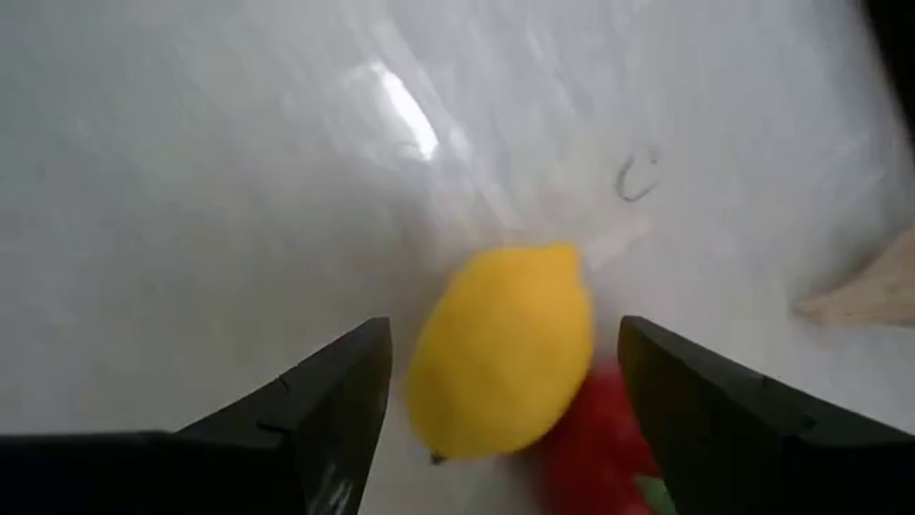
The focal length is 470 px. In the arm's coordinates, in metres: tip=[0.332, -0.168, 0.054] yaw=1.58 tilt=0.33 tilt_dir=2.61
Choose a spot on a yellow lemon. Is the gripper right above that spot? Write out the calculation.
Yellow lemon: pixel (503, 351)
Going straight down, the gripper lands at: (498, 331)
Error right in the image ≈ 0.001 m
Error up in the image ≈ -0.005 m
Image right, in the arm's axes = (cos(yaw), sin(yaw)) = (cos(1.58), sin(1.58)) = (-0.009, 1.000)
Image up, in the arm's axes = (-sin(yaw), cos(yaw)) = (-1.000, -0.009)
Move = error right × image right + error up × image up = 0.001 × (-0.009, 1.000) + (-0.005) × (-1.000, -0.009) = (0.005, 0.001) m
Goal = tip + move = (0.332, -0.168) + (0.005, 0.001) = (0.337, -0.167) m
Distance to move = √(0.005² + 0.001²) = 0.005 m
Lined up (within 0.02 m)? 0.005 < 0.02, so yes
